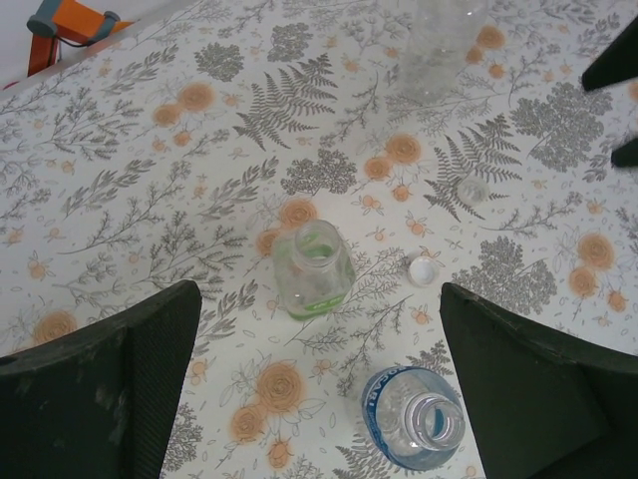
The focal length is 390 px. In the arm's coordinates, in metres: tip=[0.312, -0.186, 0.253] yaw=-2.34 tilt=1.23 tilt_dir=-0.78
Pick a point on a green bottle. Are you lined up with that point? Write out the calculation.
Green bottle: pixel (311, 270)
Going straight down, the gripper lands at: (311, 347)
Error right in the image: about -0.002 m
Error up in the image: about 0.036 m
Image right, in the arm's axes = (cos(yaw), sin(yaw)) = (cos(-2.34), sin(-2.34)) = (-0.696, -0.718)
Image up, in the arm's axes = (-sin(yaw), cos(yaw)) = (0.718, -0.696)
Move = error right * image right + error up * image up = -0.002 * (-0.696, -0.718) + 0.036 * (0.718, -0.696) = (0.027, -0.024) m
Target = tip + move = (0.312, -0.186) + (0.027, -0.024) = (0.339, -0.210) m
Length of the move = sqrt(0.027^2 + (-0.024)^2) = 0.036 m
Lined up (within 0.02 m)? 0.036 >= 0.02, so no
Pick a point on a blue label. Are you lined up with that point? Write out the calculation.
Blue label: pixel (373, 402)
Going straight down, the gripper lands at: (311, 347)
Error right in the image: about 0.040 m
Error up in the image: about -0.044 m
Image right, in the arm's axes = (cos(yaw), sin(yaw)) = (cos(-2.34), sin(-2.34)) = (-0.696, -0.718)
Image up, in the arm's axes = (-sin(yaw), cos(yaw)) = (0.718, -0.696)
Move = error right * image right + error up * image up = 0.040 * (-0.696, -0.718) + (-0.044) * (0.718, -0.696) = (-0.059, 0.002) m
Target = tip + move = (0.312, -0.186) + (-0.059, 0.002) = (0.253, -0.184) m
Length of the move = sqrt((-0.059)^2 + 0.002^2) = 0.059 m
Lined up (within 0.02 m)? 0.059 >= 0.02, so no
